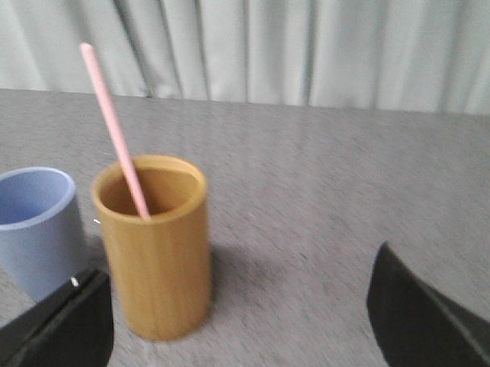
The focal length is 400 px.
**Question:** Given that the blue cup @ (26, 227) won't move, must the bamboo holder @ (160, 250) go left or right to reach it?
**Answer:** left

**Question:** If the gripper moves 390 millimeters forward, will its fingertips overshoot the blue cup @ (26, 227)? True or false?
**Answer:** True

**Question:** moving the gripper 100 millimeters forward: do the fingertips end up short of the bamboo holder @ (160, 250)? True or false?
**Answer:** True

